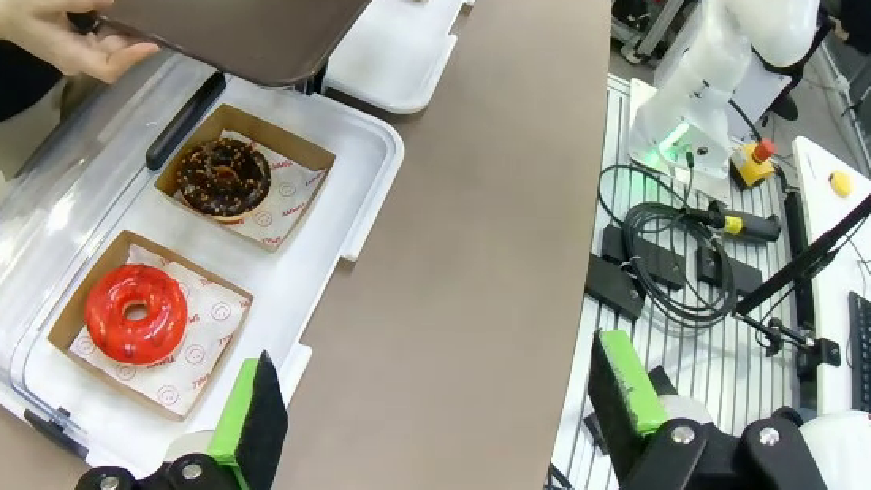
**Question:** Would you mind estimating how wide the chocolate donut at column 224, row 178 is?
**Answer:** 9.3 centimeters

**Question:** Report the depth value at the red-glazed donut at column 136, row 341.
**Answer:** 43.6 centimeters

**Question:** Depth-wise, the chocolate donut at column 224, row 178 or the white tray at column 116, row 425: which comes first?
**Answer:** The white tray

